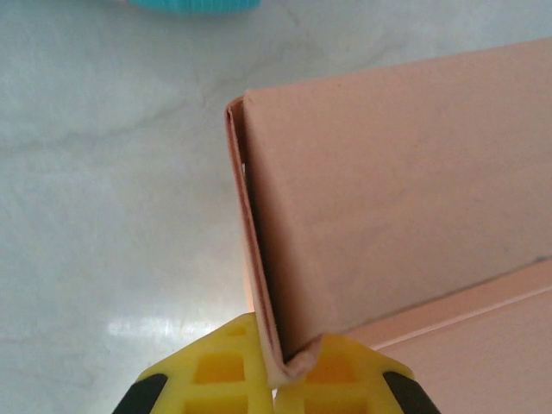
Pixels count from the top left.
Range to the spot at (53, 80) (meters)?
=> roughly 0.167 meters
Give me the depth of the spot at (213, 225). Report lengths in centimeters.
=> roughly 19.9 centimeters
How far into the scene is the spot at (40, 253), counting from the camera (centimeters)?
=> roughly 18.2 centimeters
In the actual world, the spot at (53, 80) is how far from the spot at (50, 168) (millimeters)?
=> roughly 44 millimeters
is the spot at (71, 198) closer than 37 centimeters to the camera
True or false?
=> true
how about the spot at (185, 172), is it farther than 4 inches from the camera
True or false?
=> true
